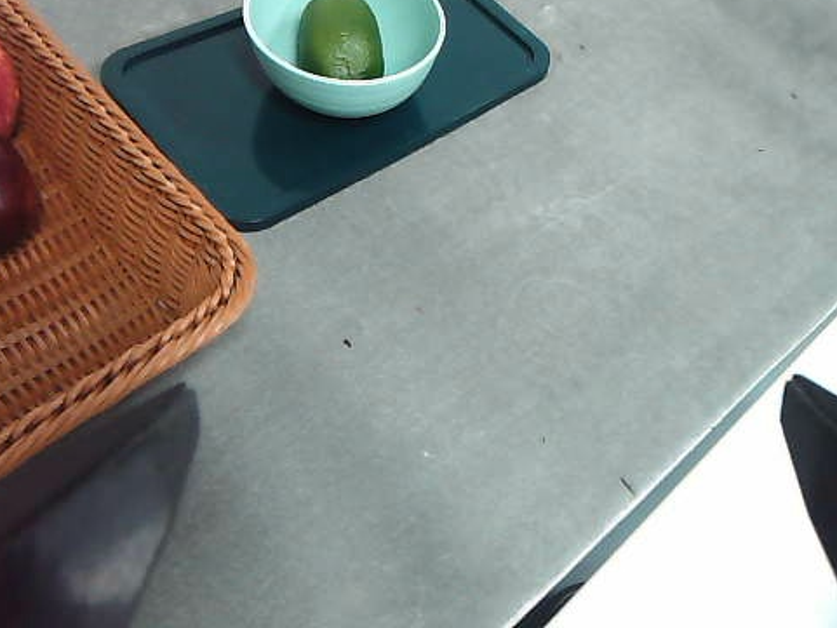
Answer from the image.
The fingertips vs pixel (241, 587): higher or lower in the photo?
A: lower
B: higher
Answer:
B
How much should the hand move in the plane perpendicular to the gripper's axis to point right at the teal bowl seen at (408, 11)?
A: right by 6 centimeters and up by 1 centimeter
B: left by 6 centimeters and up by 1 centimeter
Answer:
B
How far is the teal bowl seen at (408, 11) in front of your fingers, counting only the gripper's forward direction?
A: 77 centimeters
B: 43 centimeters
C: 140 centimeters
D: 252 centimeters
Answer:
B
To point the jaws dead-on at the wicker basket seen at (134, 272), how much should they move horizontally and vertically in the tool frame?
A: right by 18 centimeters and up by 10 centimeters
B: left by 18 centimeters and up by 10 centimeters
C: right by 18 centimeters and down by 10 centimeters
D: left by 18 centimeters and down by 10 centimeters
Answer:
D
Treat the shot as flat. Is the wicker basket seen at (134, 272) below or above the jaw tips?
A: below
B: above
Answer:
B
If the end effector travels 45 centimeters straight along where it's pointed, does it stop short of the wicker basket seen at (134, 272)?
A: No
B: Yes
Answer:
A
